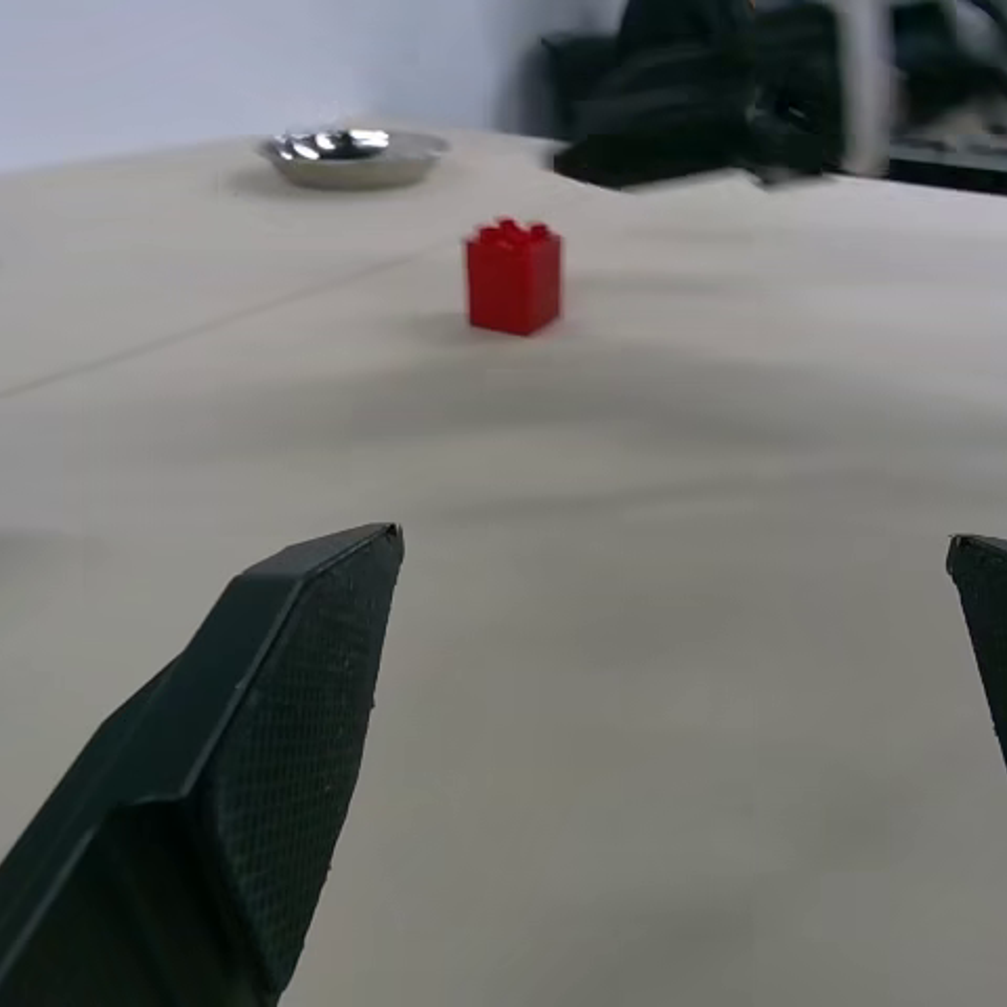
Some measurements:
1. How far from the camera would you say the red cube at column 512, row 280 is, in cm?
35.5 cm
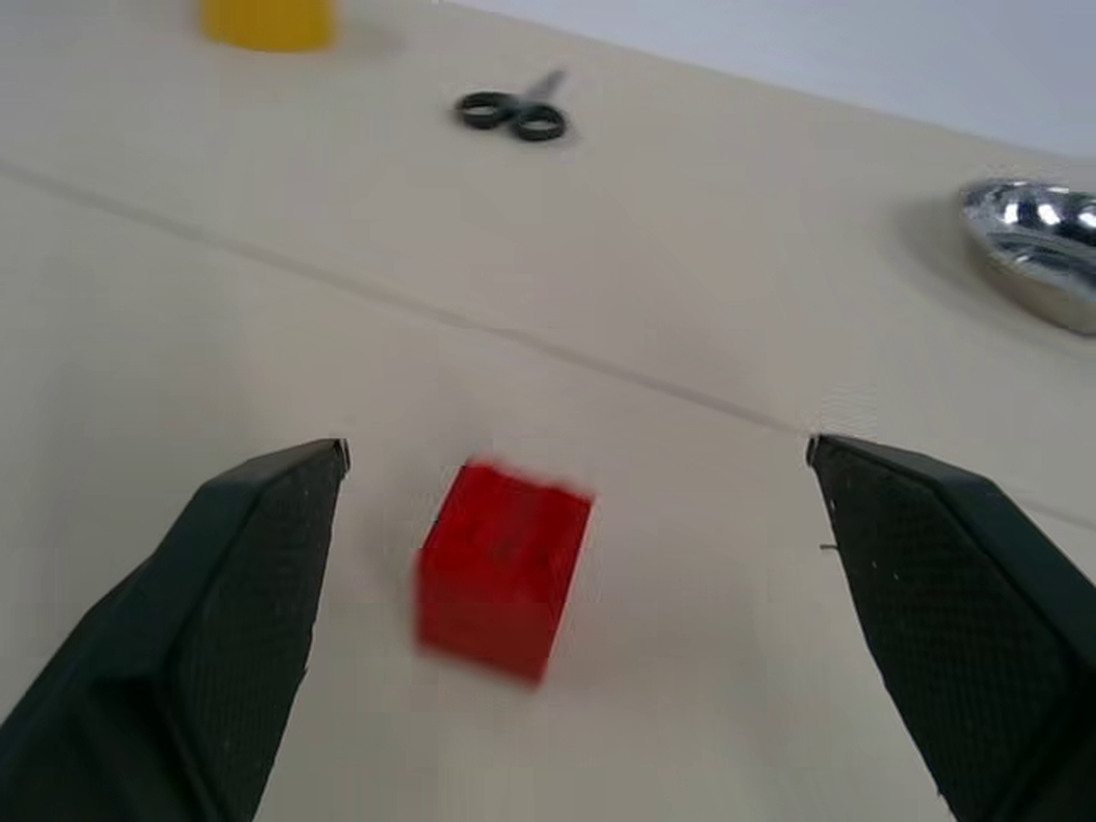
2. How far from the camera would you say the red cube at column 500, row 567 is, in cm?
14.1 cm
